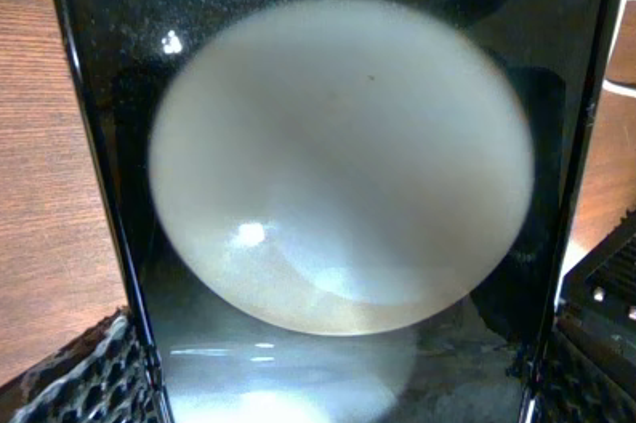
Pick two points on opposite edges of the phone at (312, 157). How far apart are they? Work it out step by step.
Actual size: about 7.5 cm
Edge pixels: (93, 157), (583, 157)
Size in pixels = 583 - 93 = 490 px
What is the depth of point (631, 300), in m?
0.304
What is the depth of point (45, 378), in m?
0.067
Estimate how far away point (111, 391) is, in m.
0.077
